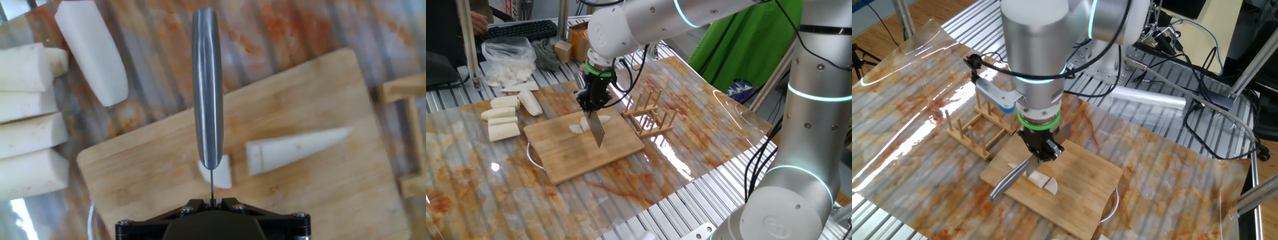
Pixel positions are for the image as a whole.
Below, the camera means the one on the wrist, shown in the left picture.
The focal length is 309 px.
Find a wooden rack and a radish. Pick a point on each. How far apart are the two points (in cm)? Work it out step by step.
Wooden rack: pixel (409, 133), depth ≈ 35.9 cm
Radish: pixel (297, 150), depth ≈ 33.1 cm
Difference across the image ≈ 14.0 cm
Depth difference = 35.9 − 33.1 = 2.8 cm
Total distance = √(difference across the image² + depth difference²) = √(14.0² + 2.8²) = 14.3 cm
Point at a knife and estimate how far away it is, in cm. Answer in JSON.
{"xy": [207, 86], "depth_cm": 14.2}
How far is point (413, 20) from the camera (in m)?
0.358
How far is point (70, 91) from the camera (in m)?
0.382
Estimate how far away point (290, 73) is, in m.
0.349
